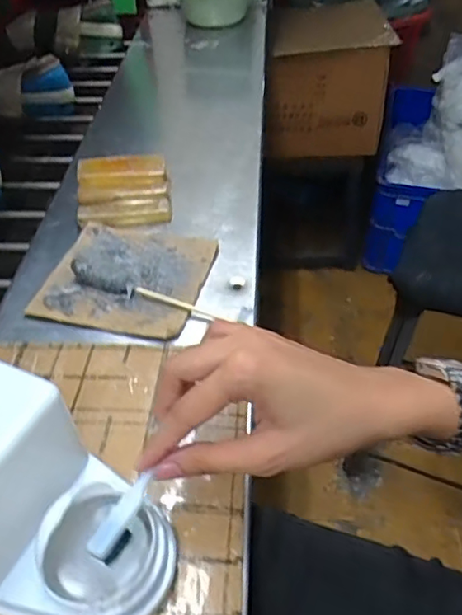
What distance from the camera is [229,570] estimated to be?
1.121ft

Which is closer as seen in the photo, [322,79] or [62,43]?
[62,43]

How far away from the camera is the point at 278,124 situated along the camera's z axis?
1388mm

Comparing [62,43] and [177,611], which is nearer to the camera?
[177,611]

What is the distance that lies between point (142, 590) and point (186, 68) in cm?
92.3

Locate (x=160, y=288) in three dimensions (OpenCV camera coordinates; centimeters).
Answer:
(-6.6, -1.7, 52.3)

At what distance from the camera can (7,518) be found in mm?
304

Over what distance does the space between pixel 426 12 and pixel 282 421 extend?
2.039 metres

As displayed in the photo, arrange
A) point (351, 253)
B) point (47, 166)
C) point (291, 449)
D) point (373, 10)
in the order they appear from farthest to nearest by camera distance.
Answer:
point (351, 253)
point (373, 10)
point (47, 166)
point (291, 449)

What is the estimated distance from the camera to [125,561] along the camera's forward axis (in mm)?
316

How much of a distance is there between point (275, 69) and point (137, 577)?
1.179m

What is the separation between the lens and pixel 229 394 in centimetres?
29.4

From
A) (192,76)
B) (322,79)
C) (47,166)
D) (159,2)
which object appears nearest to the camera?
(47,166)

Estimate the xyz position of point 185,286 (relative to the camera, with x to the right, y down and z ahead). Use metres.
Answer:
(-0.043, -0.020, 0.526)

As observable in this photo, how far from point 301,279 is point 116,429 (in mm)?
1323

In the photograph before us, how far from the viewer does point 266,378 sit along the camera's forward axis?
0.962 feet

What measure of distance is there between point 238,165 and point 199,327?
270 mm

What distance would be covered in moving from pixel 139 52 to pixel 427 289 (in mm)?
654

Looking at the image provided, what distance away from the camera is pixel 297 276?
66.78 inches

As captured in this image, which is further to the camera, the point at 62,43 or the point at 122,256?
the point at 62,43

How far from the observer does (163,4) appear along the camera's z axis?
1.127 m

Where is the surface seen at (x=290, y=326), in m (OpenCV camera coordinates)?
(0.165, 0.051, 1.555)

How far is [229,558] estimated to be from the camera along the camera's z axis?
34.7 centimetres
